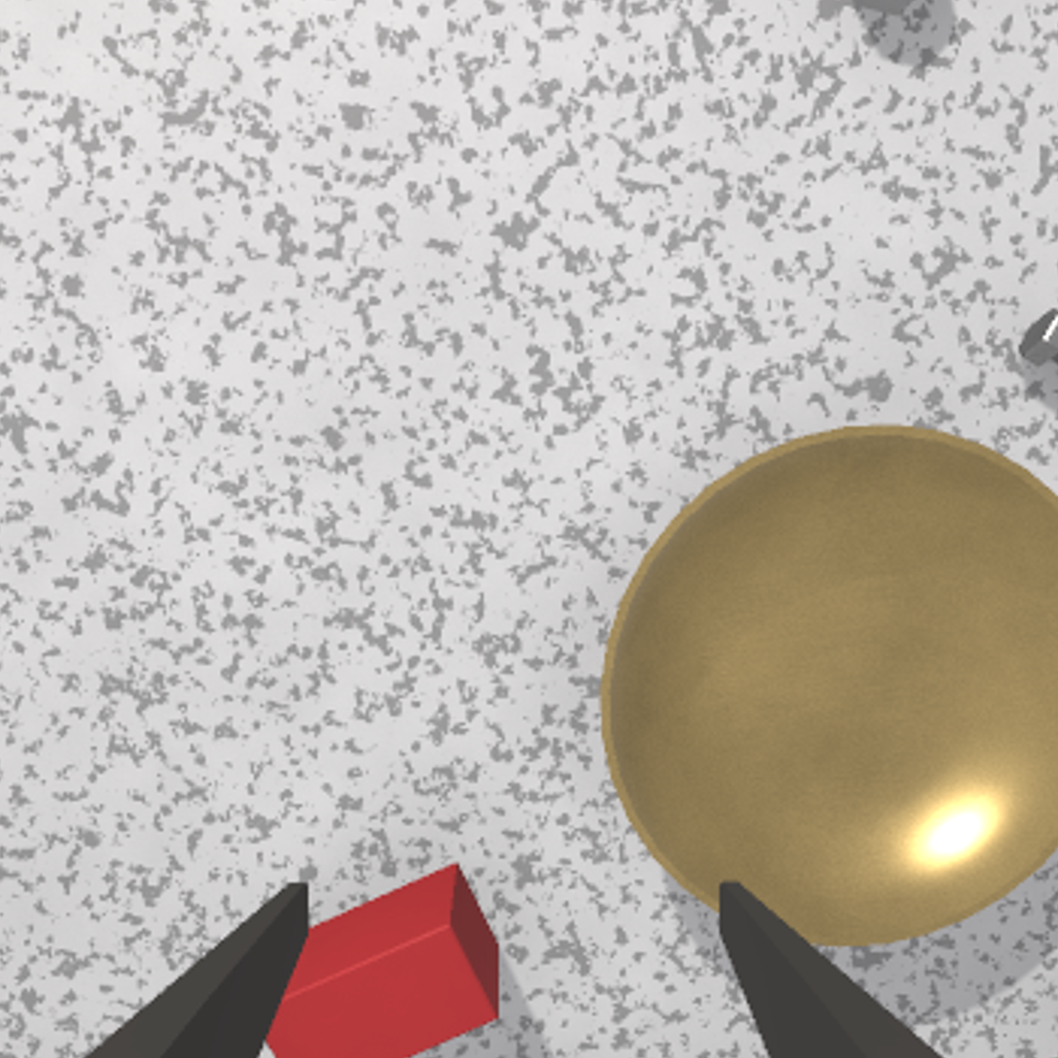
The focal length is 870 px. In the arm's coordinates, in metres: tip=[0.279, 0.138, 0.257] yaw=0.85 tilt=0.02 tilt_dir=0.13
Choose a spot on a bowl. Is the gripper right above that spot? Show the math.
Bowl: at (866, 684)
Where the gripper would land: (507, 711)
Gap right in the picture ≈ 0.127 m
Gap up in the picture ≈ 0.010 m
Picture right, in the arm's axes = (cos(yaw), sin(yaw)) = (cos(0.85), sin(0.85)) = (0.660, 0.751)
Picture up, in the arm's axes = (-sin(yaw), cos(yaw)) = (-0.751, 0.660)
Move = gap right × picture right + gap up × picture up = 0.127 × (0.660, 0.751) + 0.010 × (-0.751, 0.660) = (0.076, 0.102) m
Target = tip + move = (0.279, 0.138) + (0.076, 0.102) = (0.355, 0.240) m
Distance to move = √(0.076² + 0.102²) = 0.127 m
Lined up (within 0.02 m)? 0.127 ≥ 0.02, so no
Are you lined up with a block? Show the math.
Block: at (388, 983)
Where the gripper would land: (507, 711)
Gap right in the picture ≈ -0.038 m
Gap up in the picture ≈ -0.075 m
Picture right, in the arm's axes = (cos(yaw), sin(yaw)) = (cos(0.85), sin(0.85)) = (0.660, 0.751)
Picture up, in the arm's axes = (-sin(yaw), cos(yaw)) = (-0.751, 0.660)
Move = gap right × picture right + gap up × picture up = -0.038 × (0.660, 0.751) + (-0.075) × (-0.751, 0.660) = (0.031, -0.078) m
Target = tip + move = (0.279, 0.138) + (0.031, -0.078) = (0.310, 0.060) m
Distance to move = √(0.031² + (-0.078)²) = 0.084 m
Lined up (within 0.02 m)? 0.084 ≥ 0.02, so no
